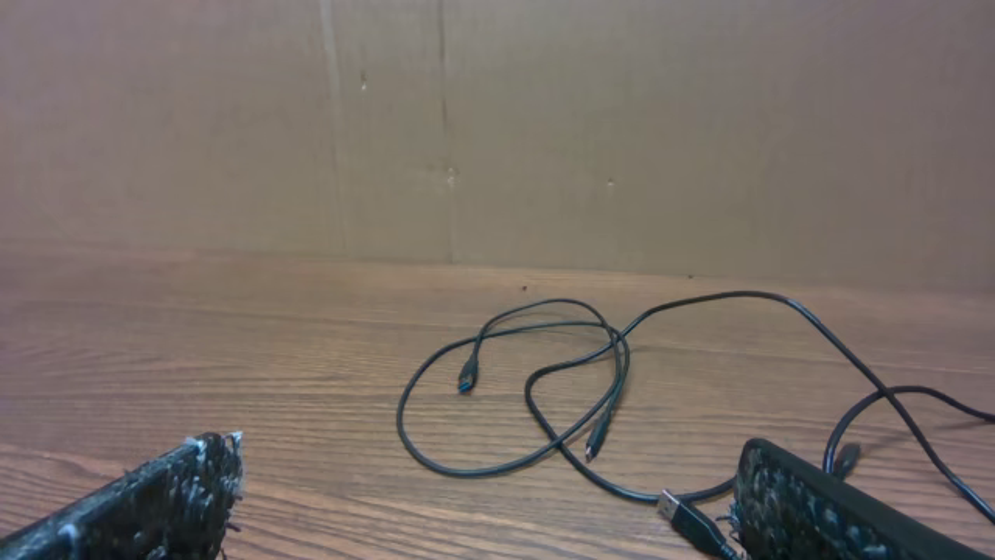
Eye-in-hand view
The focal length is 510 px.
Question: What is the remaining forward travel for the fingers to reach the silver-tipped plug at column 681, row 514?
(a) 13.8 centimetres
(b) 7.3 centimetres
Answer: (a) 13.8 centimetres

Question: What planar move lines the claw up with the silver-tipped plug at column 681, row 514, no forward motion?
(a) right 10.9 centimetres, down 17.6 centimetres
(b) left 10.9 centimetres, up 17.6 centimetres
(c) left 10.9 centimetres, down 17.6 centimetres
(d) right 10.9 centimetres, up 17.6 centimetres
Answer: (a) right 10.9 centimetres, down 17.6 centimetres

